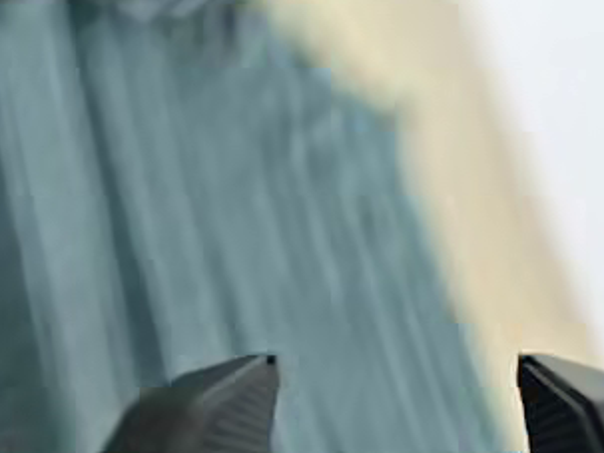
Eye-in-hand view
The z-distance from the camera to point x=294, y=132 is 13.3 inches.
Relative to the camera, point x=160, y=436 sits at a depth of 2.6 inches.
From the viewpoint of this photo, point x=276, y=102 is 13.2 inches away.
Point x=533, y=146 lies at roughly 26.9 inches from the camera.
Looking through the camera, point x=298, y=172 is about 12.9 inches away.
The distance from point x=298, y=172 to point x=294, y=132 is 1.0 inches.
